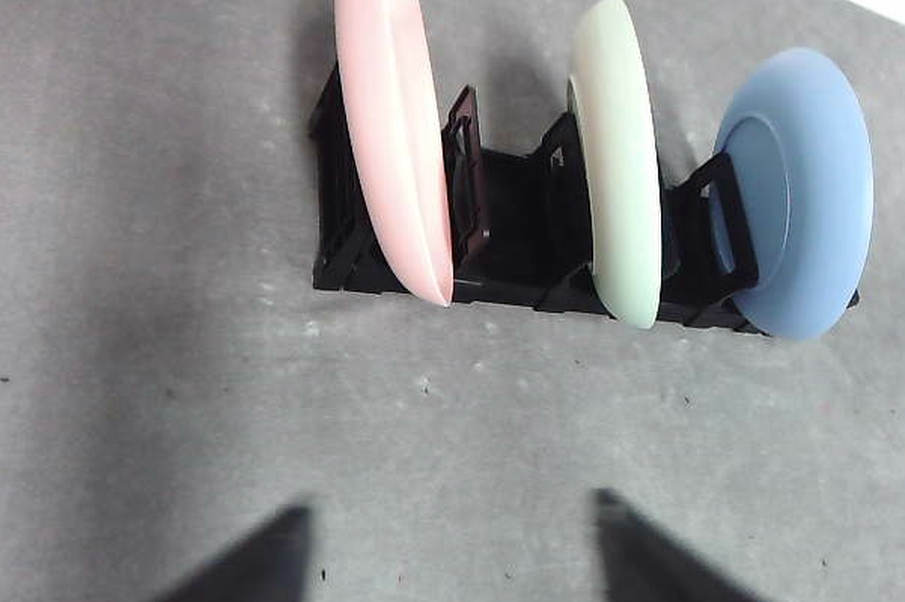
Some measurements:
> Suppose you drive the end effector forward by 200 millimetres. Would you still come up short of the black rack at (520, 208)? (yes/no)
Yes
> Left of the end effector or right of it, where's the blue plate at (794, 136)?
Right
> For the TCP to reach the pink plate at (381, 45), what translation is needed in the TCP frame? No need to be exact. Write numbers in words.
Thirty millimetres left, then eighty-eight millimetres up, then one hundred ninety-three millimetres forward
